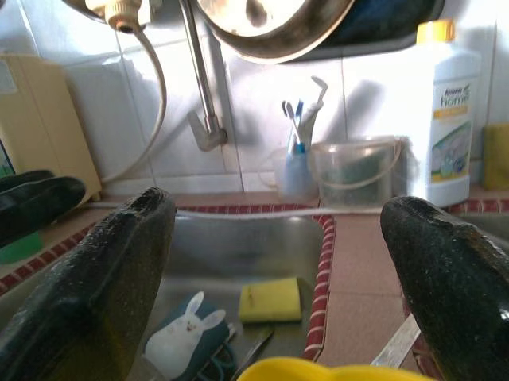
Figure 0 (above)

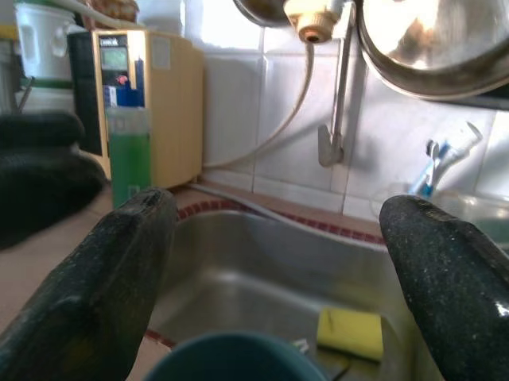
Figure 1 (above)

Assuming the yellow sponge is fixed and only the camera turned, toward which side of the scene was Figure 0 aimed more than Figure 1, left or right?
Right.
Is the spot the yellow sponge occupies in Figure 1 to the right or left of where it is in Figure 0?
Right.
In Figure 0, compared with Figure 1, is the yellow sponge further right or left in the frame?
Left.
